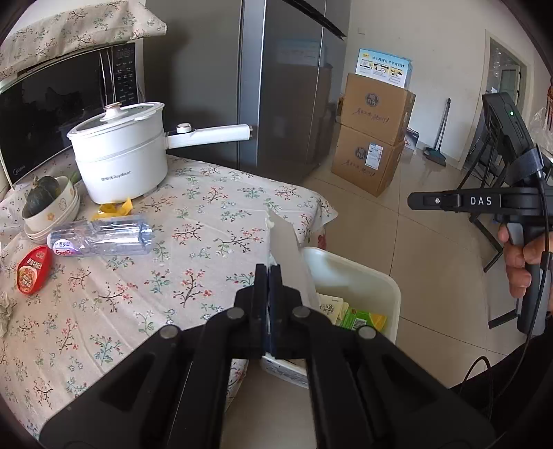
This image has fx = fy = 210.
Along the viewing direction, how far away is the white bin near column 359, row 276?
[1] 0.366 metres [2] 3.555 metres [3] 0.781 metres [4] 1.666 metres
[1]

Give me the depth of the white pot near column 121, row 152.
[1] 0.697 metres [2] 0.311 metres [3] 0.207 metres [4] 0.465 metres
[2]

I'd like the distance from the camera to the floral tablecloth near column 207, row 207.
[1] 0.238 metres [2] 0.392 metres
[2]

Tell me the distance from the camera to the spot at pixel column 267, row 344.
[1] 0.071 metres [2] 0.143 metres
[1]

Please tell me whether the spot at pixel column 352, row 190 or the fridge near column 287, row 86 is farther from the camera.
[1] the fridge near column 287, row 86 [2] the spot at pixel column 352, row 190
[2]

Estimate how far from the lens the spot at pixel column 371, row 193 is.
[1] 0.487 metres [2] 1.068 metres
[2]

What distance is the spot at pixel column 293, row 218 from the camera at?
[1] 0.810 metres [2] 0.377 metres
[2]

